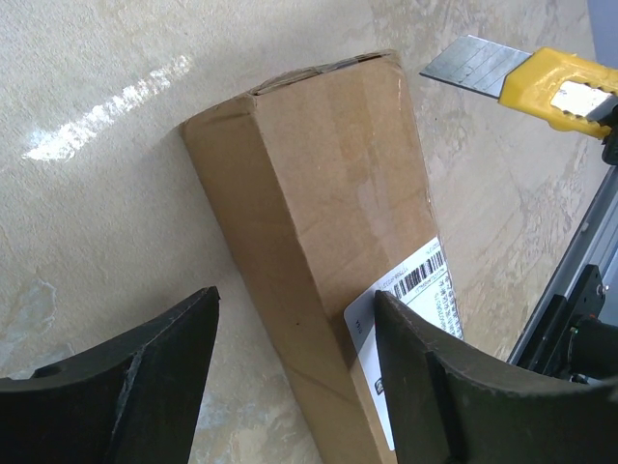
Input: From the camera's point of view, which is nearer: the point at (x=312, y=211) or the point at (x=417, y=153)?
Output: the point at (x=312, y=211)
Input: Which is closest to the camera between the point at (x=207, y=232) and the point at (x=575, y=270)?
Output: the point at (x=207, y=232)
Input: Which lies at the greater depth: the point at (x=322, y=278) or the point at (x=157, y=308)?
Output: the point at (x=157, y=308)
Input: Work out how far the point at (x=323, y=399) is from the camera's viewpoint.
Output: 17.7 centimetres
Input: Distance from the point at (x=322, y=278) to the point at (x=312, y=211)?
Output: 2.4 centimetres
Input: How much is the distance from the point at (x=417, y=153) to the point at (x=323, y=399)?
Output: 12.0 centimetres
